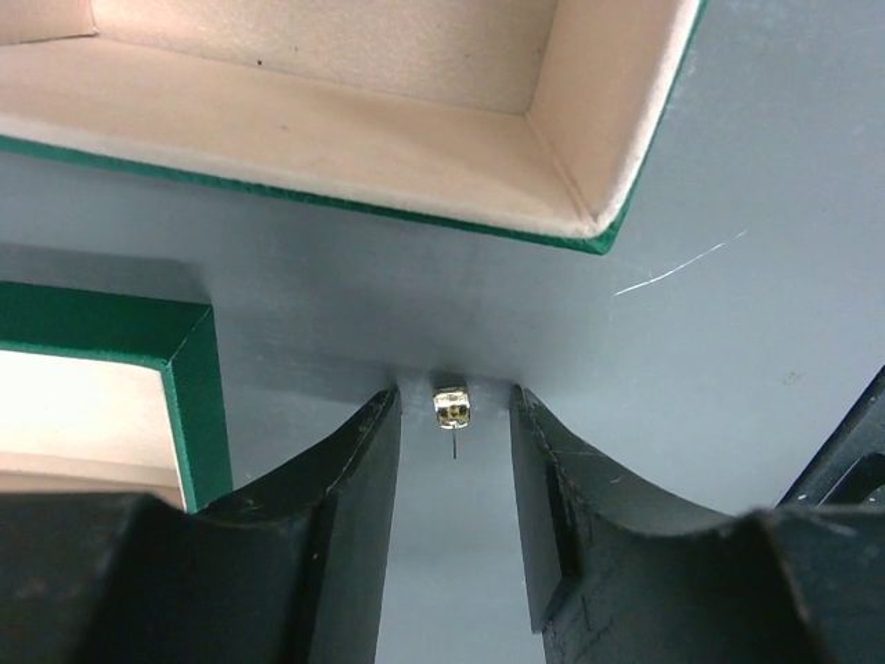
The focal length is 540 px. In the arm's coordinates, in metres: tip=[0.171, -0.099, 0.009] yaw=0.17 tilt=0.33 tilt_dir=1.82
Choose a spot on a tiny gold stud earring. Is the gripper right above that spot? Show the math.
Tiny gold stud earring: at (452, 407)
Going straight down, the gripper lands at: (453, 402)
Offset right in the image ≈ 0.000 m
Offset up in the image ≈ 0.000 m
Image right, in the arm's axes = (cos(yaw), sin(yaw)) = (cos(0.17), sin(0.17)) = (0.986, 0.169)
Image up, in the arm's axes = (-sin(yaw), cos(yaw)) = (-0.169, 0.986)
Move = offset right × image right + offset up × image up = 0.000 × (0.986, 0.169) + 0.000 × (-0.169, 0.986) = (0.000, 0.000) m
New position = tip + move = (0.171, -0.099) + (0.000, 0.000) = (0.171, -0.099) m
Distance to move = √(0.000² + 0.000²) = 0.000 m
Lined up (within 0.02 m)? 0.000 < 0.02, so yes
